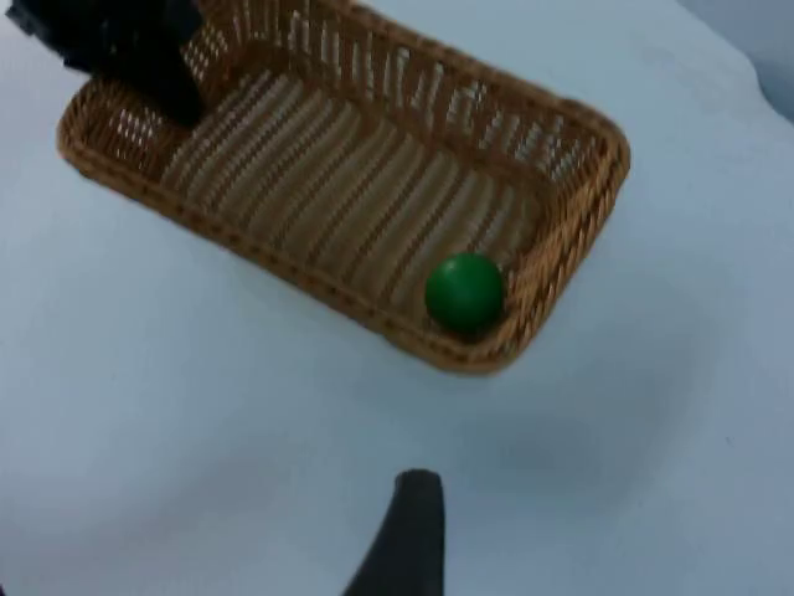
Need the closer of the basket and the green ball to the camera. green ball
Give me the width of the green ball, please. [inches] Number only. 2.1
